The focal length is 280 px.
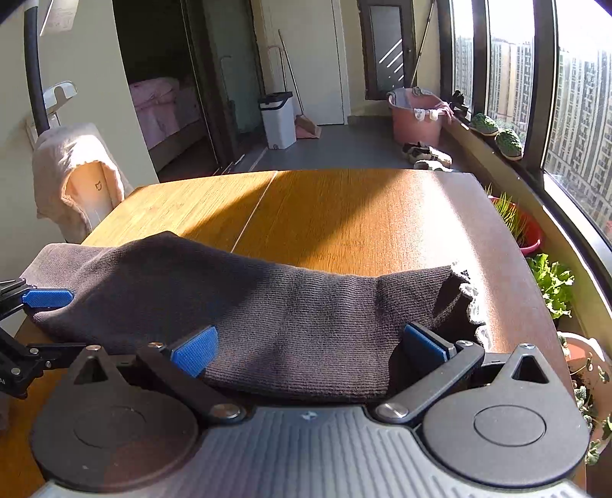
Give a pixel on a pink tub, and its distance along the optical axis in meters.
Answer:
(414,130), 1.693 meters

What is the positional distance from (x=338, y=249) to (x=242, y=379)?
0.136 metres

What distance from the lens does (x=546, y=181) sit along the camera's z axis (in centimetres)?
87.6

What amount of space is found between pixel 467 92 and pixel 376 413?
7.773ft

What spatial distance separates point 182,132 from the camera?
200.0 cm

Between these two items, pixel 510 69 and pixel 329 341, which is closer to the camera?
pixel 329 341

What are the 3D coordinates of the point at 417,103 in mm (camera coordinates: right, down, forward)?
(831, -1190, 1845)

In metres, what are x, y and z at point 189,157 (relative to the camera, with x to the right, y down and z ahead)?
(-0.918, -0.789, 1.987)

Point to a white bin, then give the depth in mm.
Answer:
(277, 119), 1826 mm

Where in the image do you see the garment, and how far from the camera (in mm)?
[268, 307], 199 mm

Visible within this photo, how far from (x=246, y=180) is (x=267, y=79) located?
2.251 meters

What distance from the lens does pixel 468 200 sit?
0.290m

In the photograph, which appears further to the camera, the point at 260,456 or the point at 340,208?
the point at 340,208

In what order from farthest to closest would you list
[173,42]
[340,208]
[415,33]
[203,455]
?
[415,33], [173,42], [340,208], [203,455]

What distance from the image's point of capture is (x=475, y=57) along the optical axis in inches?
49.10

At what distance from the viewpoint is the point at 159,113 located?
66.00 inches

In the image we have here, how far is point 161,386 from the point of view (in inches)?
2.71

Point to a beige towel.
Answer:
[73, 172]

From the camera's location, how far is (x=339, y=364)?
0.163 m

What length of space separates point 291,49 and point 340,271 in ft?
7.953

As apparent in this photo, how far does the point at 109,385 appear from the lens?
56 millimetres
